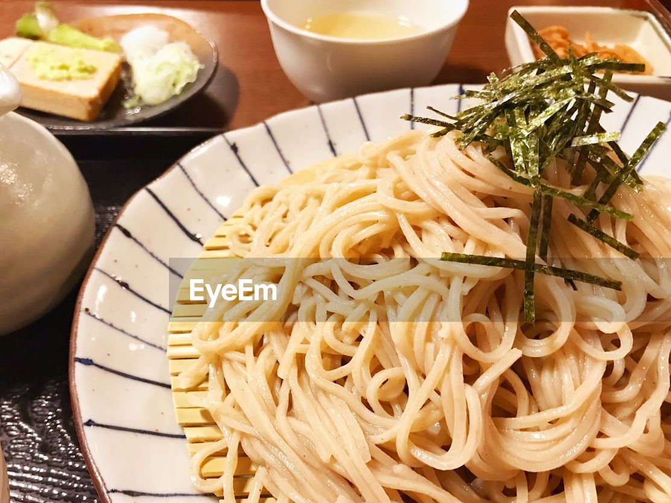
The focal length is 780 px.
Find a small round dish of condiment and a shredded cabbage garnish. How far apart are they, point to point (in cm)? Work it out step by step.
Small round dish of condiment: pixel (125, 85), depth ~ 42.5 cm
Shredded cabbage garnish: pixel (163, 72), depth ~ 41.2 cm
Difference in the image plane ~ 2.3 cm
Depth difference = 42.5 - 41.2 = 1.3 cm
Distance = sqrt(difference in the image plane**2 + depth difference**2) = sqrt(2.3**2 + 1.3**2) = 2.6 cm
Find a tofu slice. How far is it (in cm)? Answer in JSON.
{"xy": [69, 90], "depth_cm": 39.5}
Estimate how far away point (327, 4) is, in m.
0.433
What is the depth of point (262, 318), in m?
0.287
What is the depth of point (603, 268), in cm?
26.1
